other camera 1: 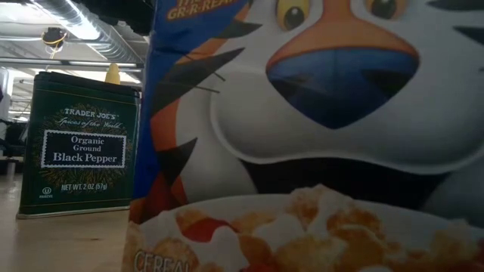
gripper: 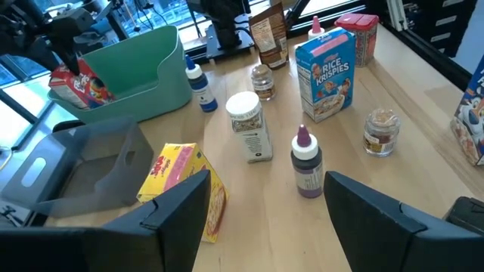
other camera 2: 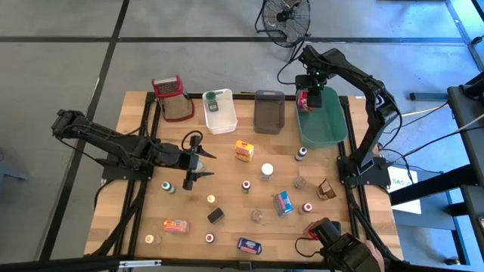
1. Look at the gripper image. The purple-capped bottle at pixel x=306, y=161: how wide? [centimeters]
To grasp the purple-capped bottle at pixel x=306, y=161, the gripper must open about 3.3cm.
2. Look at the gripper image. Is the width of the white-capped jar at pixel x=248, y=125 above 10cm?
no
